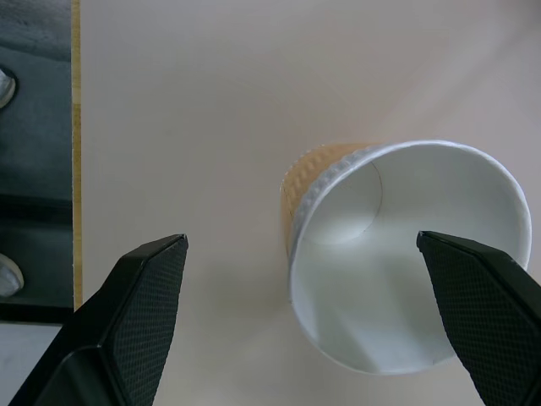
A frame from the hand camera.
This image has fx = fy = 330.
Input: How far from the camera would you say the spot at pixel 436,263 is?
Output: 92 mm
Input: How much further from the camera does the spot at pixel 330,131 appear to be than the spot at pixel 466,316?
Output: 90 mm
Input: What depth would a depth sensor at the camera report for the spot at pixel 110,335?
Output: 56 mm
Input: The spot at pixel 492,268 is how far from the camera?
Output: 71 mm
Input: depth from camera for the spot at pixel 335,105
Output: 165 mm
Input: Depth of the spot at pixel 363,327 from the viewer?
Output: 114 mm
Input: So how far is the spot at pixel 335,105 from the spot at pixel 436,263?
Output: 99 mm
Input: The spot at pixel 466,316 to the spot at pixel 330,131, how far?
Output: 111 mm
